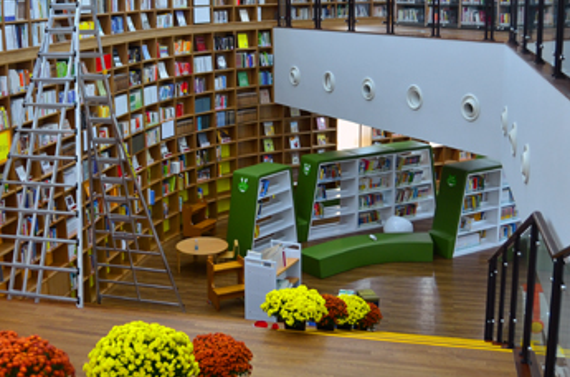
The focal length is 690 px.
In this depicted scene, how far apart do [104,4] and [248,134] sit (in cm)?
437

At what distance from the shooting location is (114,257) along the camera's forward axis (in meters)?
9.41

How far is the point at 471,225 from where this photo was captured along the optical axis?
1134 centimetres

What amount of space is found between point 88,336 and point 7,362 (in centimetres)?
260

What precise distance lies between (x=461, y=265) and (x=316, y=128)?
4010mm

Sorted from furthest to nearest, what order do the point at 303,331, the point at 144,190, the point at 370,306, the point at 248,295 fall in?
the point at 144,190 > the point at 248,295 > the point at 370,306 > the point at 303,331

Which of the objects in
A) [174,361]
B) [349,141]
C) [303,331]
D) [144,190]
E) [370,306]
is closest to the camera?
[174,361]

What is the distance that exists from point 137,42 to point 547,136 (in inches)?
263

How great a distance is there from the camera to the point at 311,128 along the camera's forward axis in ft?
43.3

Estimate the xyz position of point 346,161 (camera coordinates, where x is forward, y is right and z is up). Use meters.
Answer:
(11.23, 0.96, 0.45)

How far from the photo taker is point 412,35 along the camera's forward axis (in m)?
8.46

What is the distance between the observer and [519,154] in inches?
232

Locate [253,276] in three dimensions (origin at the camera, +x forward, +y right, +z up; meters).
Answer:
(8.37, -0.39, -1.04)

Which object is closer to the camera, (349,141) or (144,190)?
(144,190)

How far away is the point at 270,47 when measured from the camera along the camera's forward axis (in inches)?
475

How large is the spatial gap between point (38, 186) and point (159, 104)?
4.89 m

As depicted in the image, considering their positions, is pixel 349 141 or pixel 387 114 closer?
pixel 387 114

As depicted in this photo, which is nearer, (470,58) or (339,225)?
(470,58)

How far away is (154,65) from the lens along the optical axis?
10274 millimetres

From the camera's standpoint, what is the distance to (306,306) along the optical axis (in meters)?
5.81

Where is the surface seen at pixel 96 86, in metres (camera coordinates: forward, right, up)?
(8.52, -2.38, 1.28)

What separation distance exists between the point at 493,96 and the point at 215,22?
5.65m

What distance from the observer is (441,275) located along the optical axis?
10151mm
